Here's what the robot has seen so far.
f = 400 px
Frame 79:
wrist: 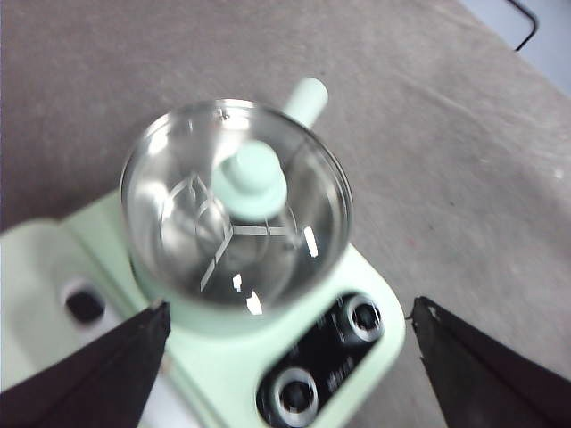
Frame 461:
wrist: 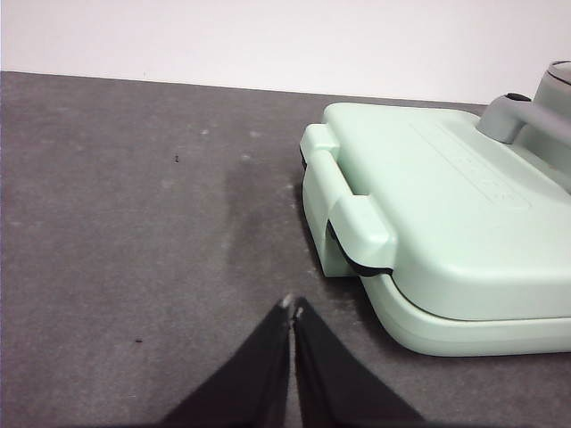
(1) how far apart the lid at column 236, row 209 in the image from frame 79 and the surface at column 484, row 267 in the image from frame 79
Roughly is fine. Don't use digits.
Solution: Three hundred sixty-three millimetres.
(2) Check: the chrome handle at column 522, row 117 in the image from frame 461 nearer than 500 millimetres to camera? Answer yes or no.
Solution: Yes.
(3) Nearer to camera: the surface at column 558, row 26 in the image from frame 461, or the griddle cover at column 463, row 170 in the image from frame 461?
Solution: The griddle cover at column 463, row 170 in the image from frame 461.
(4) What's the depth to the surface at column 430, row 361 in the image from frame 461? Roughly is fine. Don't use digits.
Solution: Two hundred fifty-eight millimetres.
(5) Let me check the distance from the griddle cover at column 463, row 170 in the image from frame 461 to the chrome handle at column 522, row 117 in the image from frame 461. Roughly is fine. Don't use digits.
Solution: Seventy-six millimetres.
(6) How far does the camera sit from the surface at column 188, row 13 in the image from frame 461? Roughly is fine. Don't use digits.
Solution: Six hundred four millimetres.
